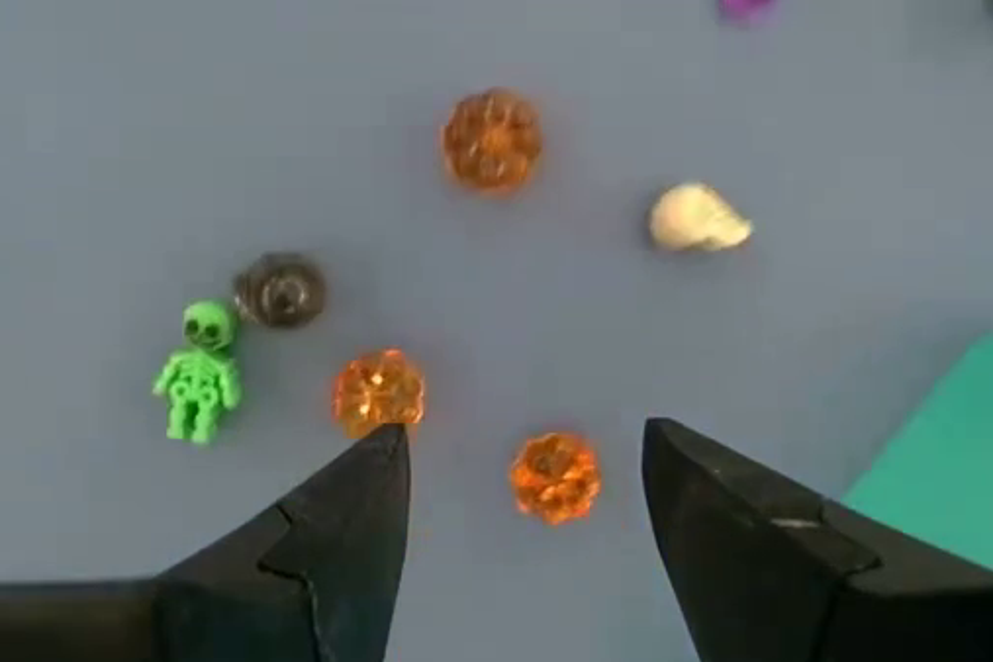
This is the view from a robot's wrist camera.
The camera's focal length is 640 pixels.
**Question:** Suppose the beige skull stays put and the green skeleton is blown toward it. Would the green skeleton drift to the right in the photo?
**Answer:** yes

**Question:** If you traced a finger across the picture starting from its right side, would it hit the orange bead at (553, 476) after the green skeleton?
**Answer:** no

**Question:** If the photo were a map with north at the top, would the beige skull be north of the green skeleton?
**Answer:** yes

**Question:** In top-left-origin pixel coordinates, would checking whether the y of the beige skull is below the y of the green skeleton numerically return true?
**Answer:** yes

